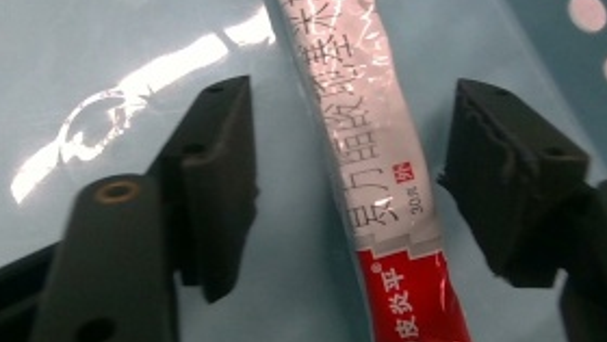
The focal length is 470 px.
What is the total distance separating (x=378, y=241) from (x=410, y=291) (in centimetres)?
1.1

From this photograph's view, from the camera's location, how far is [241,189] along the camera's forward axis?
86 mm

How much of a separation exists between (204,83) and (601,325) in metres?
0.087

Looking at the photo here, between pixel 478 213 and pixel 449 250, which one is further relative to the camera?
pixel 449 250

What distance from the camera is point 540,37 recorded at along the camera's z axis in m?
0.107

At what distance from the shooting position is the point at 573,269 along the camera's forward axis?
0.074 metres

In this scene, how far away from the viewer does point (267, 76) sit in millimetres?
108

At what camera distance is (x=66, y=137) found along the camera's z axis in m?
0.104

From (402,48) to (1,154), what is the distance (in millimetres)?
92

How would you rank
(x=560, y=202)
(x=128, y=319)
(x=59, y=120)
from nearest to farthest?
(x=128, y=319) < (x=560, y=202) < (x=59, y=120)

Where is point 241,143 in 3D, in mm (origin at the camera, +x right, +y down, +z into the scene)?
(-11, -5, 87)

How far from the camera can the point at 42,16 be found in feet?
0.339

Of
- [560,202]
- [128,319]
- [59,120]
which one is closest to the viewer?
[128,319]

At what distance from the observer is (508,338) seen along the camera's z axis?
114mm

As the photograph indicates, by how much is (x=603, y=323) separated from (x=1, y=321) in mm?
83

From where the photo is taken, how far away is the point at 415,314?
9.1 cm

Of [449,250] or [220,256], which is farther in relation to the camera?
[449,250]

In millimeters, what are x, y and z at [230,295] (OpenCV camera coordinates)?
(-16, 28, 108)

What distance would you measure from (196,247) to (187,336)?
0.134 feet

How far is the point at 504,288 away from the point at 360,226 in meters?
0.047

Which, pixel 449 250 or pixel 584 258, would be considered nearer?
pixel 584 258

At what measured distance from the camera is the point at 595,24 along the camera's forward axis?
0.299ft

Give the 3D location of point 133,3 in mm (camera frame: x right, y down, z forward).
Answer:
(-38, -37, 105)
